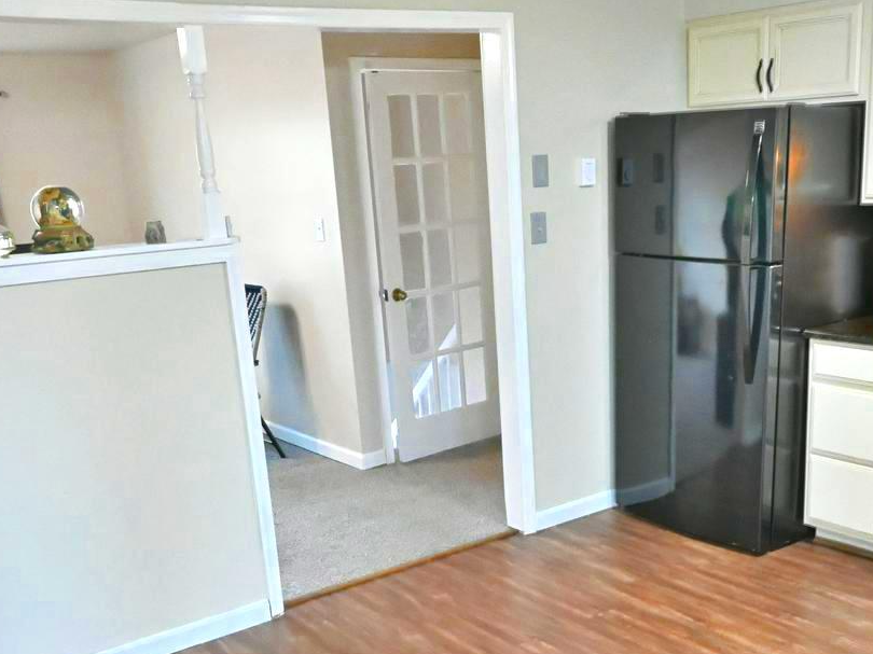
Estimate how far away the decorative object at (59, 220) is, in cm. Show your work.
Edges: (63, 186), (63, 253)
Actual size ~ 20.8 cm
Apparent size = 253 - 186 = 67 px
Focal length ~ 1040 px
Distance = focal length * actual size / apparent size = 1040 * 20.8 / 67 = 322.9 cm
